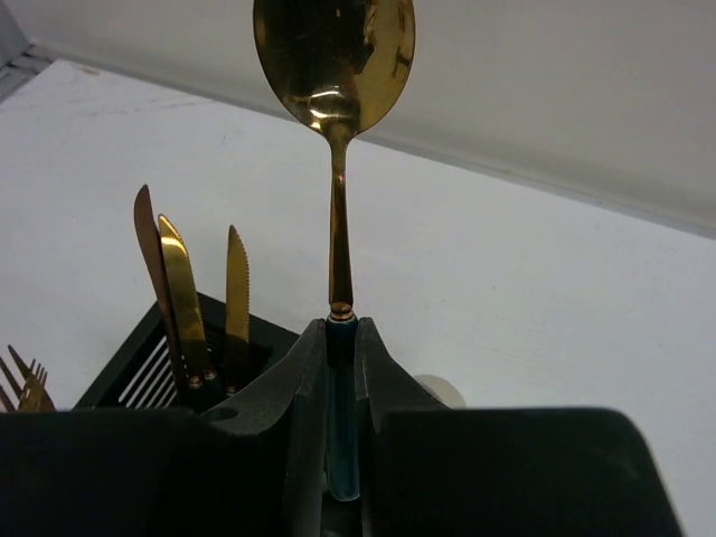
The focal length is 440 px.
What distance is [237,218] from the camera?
486mm

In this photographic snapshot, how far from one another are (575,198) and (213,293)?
44.1 cm

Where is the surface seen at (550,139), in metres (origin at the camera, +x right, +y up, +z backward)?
(0.229, 0.159, -0.527)

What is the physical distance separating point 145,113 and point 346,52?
1.807ft

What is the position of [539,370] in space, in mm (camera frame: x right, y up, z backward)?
(169, -93, -415)

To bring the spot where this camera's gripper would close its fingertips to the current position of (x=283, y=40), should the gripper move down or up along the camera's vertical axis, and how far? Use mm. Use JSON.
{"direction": "up", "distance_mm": 79}

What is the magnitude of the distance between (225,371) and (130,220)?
0.274 meters

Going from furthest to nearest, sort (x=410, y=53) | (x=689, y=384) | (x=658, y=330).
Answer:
1. (x=658, y=330)
2. (x=689, y=384)
3. (x=410, y=53)

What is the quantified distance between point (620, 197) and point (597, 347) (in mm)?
238

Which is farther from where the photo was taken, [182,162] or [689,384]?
[182,162]

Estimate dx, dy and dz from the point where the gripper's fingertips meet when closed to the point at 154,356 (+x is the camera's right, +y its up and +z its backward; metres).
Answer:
(-0.127, -0.035, -0.134)

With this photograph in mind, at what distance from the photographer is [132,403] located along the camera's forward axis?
276 mm

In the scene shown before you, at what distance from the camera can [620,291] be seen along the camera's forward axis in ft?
1.543

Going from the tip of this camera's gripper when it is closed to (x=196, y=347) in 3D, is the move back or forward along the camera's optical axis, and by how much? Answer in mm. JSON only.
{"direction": "forward", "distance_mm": 134}

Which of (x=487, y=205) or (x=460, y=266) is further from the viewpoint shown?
(x=487, y=205)

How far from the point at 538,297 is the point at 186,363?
34.7 centimetres

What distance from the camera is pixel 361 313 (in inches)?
17.08

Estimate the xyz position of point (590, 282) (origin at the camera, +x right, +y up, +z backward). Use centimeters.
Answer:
(24.8, -1.2, -47.4)

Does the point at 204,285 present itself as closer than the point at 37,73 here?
Yes

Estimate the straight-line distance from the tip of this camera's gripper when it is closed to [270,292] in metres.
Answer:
0.303

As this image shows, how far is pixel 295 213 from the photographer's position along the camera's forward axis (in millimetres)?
497

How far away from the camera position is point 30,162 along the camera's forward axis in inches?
20.07

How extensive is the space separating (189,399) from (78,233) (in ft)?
0.918

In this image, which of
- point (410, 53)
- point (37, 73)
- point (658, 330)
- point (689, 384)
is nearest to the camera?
point (410, 53)

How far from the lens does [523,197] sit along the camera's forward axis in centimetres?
53.6

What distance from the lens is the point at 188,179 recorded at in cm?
51.3

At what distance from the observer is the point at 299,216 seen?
19.48 inches
